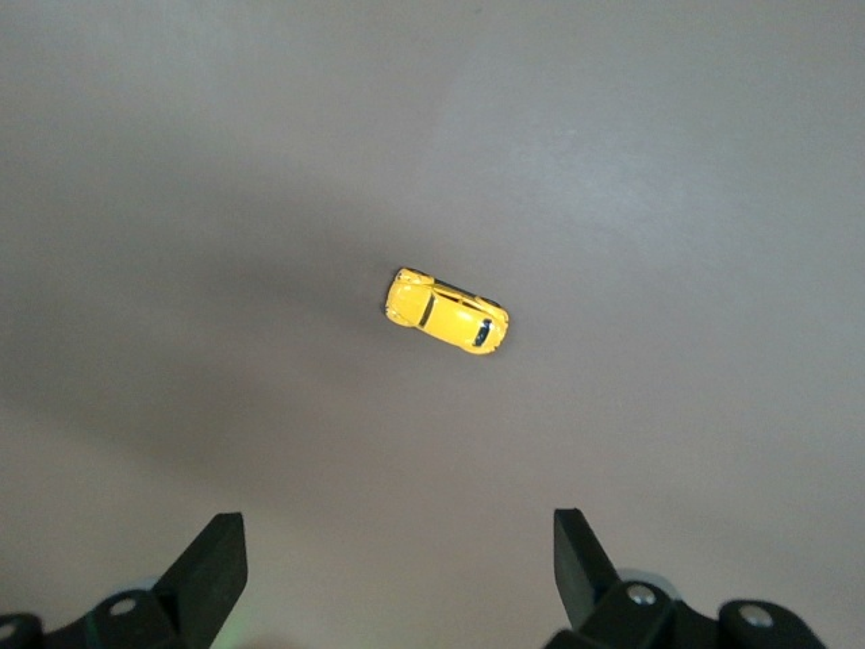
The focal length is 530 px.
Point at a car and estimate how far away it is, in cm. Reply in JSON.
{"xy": [446, 311], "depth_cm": 42.3}
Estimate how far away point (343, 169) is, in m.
0.45
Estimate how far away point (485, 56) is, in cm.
41.5
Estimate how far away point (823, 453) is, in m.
0.47
